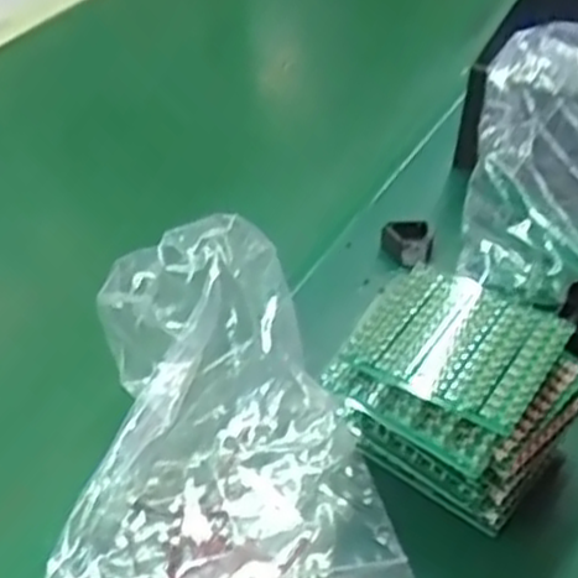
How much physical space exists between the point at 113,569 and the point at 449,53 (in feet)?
2.881

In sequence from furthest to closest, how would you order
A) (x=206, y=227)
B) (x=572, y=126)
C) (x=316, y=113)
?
(x=316, y=113) > (x=572, y=126) > (x=206, y=227)

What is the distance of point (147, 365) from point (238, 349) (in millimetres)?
49

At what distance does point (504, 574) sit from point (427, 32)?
864 millimetres

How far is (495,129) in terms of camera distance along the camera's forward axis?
63.3 cm

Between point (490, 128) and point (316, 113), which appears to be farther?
point (316, 113)

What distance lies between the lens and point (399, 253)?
0.615 metres

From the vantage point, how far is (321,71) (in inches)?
52.31

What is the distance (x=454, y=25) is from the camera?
1120 mm

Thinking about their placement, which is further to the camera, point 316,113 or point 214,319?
point 316,113

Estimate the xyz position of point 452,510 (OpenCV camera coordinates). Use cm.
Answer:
(8.4, 11.4, 45.9)

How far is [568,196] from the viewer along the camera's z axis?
1.989 feet

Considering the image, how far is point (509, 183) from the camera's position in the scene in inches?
24.44

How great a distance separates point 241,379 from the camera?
0.515 metres

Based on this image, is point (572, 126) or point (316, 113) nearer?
point (572, 126)

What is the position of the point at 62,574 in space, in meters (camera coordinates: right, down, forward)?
(-0.105, 0.133, 0.420)

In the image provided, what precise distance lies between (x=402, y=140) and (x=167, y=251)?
0.850m

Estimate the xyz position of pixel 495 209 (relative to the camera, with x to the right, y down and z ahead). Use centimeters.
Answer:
(14.2, -5.5, 61.8)

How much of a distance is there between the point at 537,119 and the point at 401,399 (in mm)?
292

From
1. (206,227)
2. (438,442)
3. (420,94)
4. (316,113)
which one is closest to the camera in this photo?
(438,442)

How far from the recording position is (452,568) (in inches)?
17.26

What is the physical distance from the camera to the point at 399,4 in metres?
1.181

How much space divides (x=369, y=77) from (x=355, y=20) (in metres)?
0.078
